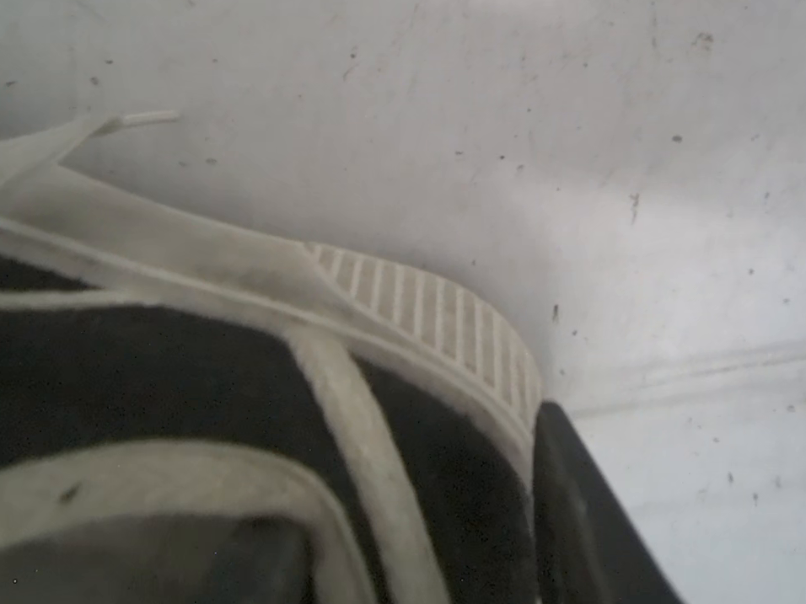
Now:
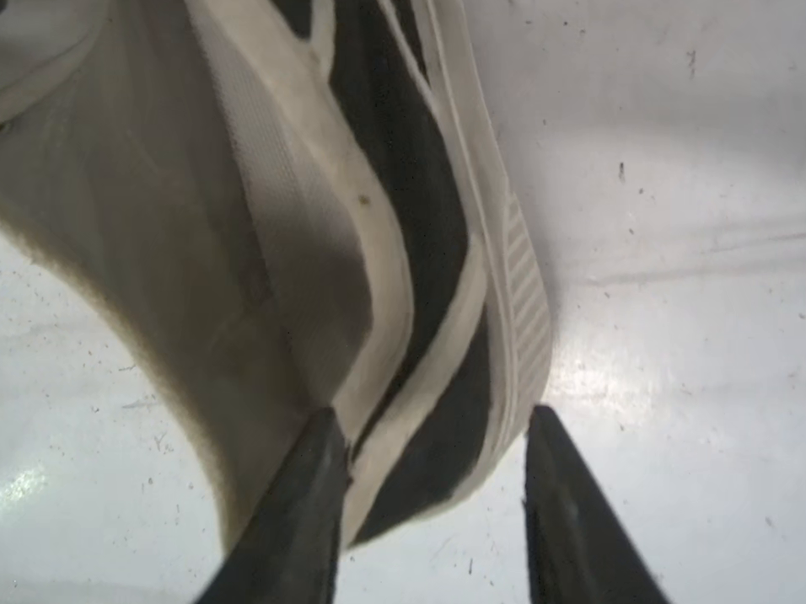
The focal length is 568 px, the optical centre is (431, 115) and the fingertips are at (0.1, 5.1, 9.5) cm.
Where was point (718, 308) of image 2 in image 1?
[643, 437]
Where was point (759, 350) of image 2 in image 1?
[676, 471]
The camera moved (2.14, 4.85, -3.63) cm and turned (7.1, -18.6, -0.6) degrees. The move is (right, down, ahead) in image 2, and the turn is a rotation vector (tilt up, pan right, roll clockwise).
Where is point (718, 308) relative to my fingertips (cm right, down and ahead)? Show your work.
Match in image 1: (643, 437)
Lens distortion: small
Without the rotation = (643, 437) rotated by (-7.1, 18.6, 0.6) degrees = (924, 629)
Disparity in y = 629 - 308 = 321 px
Pixels from centre = 629 - 115 = 514 px
Depth = (focal length * move down - pixels from centre * move ahead) / disparity = (568 * 4.85 - 514 * (-3.63)) / 321 = (2754.8 - (-1865.82)) / 321 = 4620.62 / 321 = 14.4 cm
Right of the camera ~ 7.3 cm
Down from the camera ~ 4.6 cm
Offset = (right, down, depth) - fingertips = (7.3, 4.6, 14.4) - (0.1, 5.1, 9.5) = (7.2, -0.5, 4.9) cm
Between the fingers? no
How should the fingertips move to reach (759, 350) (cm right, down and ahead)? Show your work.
Match in image 1: (676, 471)
Lens distortion: small
Without the rotation = (676, 471) rotated by (-7.1, 18.6, 0.6) degrees = (983, 693)
Disparity in y = 693 - 350 = 343 px
Pixels from centre = 693 - 115 = 578 px
Depth = (focal length * move down - pixels from centre * move ahead) / disparity = (568 * 4.85 - 578 * (-3.63)) / 343 = (2754.8 - (-2098.14)) / 343 = 4852.94 / 343 = 14.1 cm
Right of the camera ~ 8.2 cm
Down from the camera ~ 5.4 cm
Offset = (right, down, depth) - fingertips = (8.2, 5.4, 14.1) - (0.1, 5.1, 9.5) = (8.1, 0.3, 4.6) cm
Between the fingers? no
